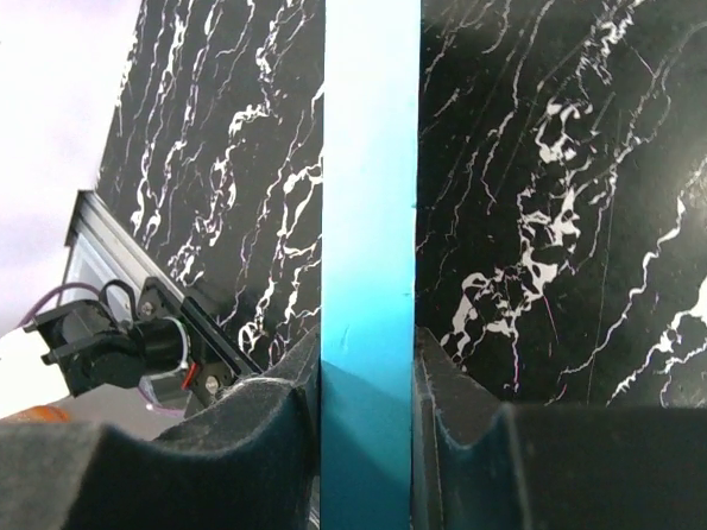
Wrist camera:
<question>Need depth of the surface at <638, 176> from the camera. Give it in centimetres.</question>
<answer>31.0 centimetres, roughly.</answer>
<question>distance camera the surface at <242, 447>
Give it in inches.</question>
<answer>The surface at <242, 447> sits about 2.5 inches away.</answer>
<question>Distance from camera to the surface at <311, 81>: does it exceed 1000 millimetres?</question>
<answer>no</answer>
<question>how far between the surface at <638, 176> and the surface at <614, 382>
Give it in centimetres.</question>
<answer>I'd say 13.3 centimetres.</answer>
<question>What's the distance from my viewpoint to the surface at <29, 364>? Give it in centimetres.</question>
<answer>I'd say 48.5 centimetres.</answer>
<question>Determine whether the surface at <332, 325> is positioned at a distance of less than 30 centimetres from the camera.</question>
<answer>yes</answer>
